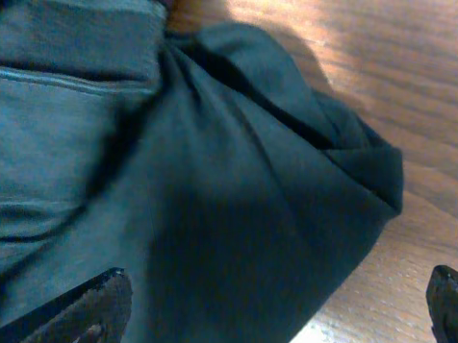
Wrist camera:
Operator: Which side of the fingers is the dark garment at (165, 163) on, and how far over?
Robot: 5.3 cm left, more or less.
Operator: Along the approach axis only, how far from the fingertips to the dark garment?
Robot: About 7.2 cm, forward only.
